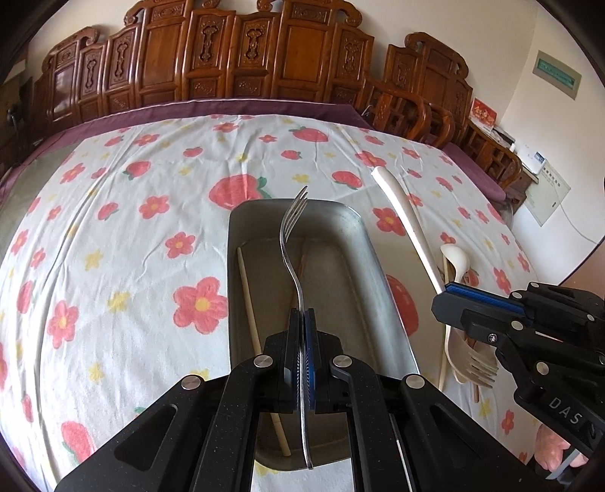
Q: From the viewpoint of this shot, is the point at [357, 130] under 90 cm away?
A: Yes.
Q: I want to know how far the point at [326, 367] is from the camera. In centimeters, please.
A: Approx. 8.0 cm.
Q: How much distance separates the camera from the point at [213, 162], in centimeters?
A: Approx. 32.3 cm.
